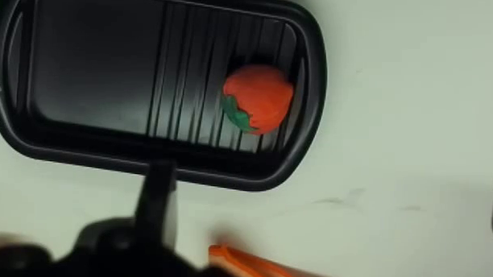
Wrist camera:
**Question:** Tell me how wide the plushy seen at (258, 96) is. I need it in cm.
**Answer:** 5.1 centimeters.

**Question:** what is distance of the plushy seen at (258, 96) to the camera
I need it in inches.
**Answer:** 16.8 inches.

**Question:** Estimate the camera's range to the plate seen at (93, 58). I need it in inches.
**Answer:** 18.6 inches.

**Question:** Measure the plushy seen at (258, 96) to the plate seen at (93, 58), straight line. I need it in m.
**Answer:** 0.142 meters.

